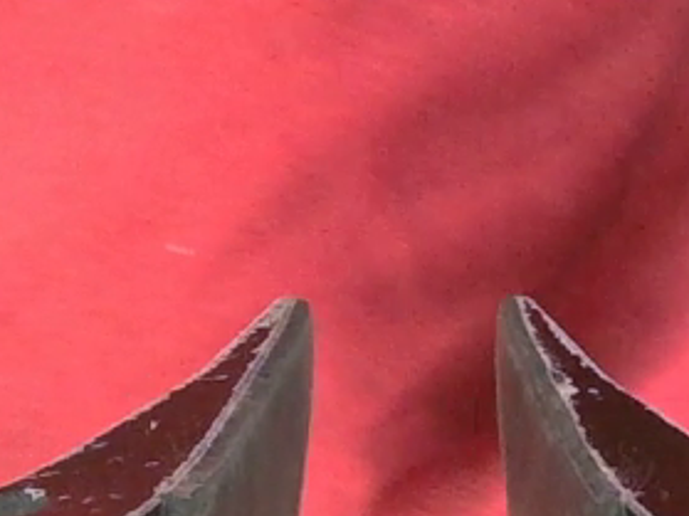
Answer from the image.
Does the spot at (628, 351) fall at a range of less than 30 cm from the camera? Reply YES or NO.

YES

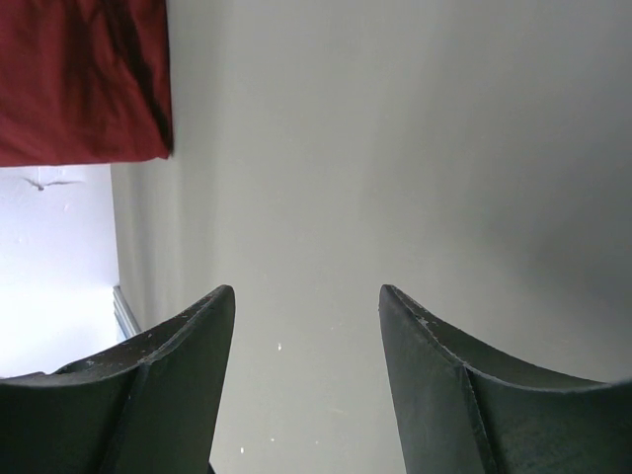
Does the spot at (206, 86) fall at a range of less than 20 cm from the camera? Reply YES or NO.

NO

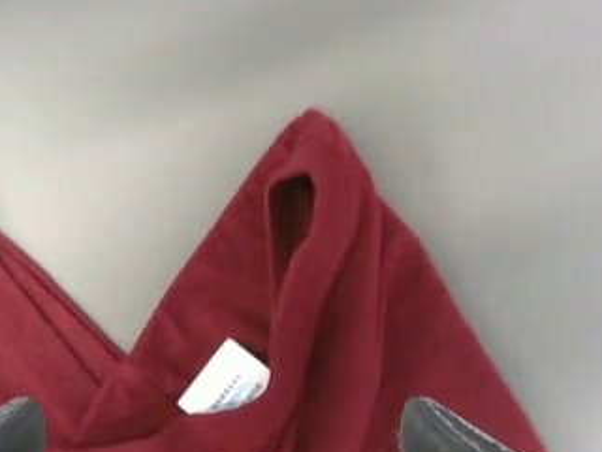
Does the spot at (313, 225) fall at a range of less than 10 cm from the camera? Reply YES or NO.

NO

